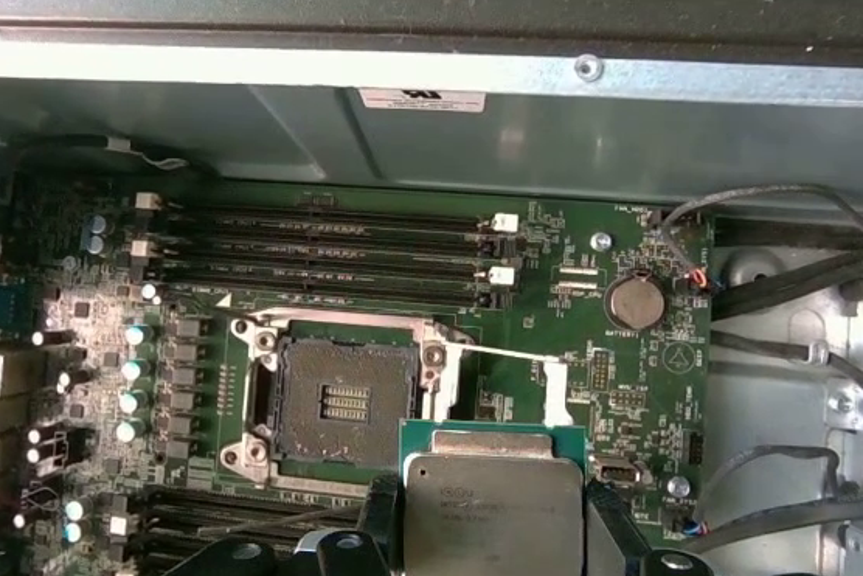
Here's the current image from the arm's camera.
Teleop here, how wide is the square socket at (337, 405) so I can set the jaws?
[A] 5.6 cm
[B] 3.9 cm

A

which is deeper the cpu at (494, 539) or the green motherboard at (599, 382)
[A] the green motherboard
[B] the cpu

A

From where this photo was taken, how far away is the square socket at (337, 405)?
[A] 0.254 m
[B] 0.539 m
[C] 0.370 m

A

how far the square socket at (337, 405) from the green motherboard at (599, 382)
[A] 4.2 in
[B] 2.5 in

A

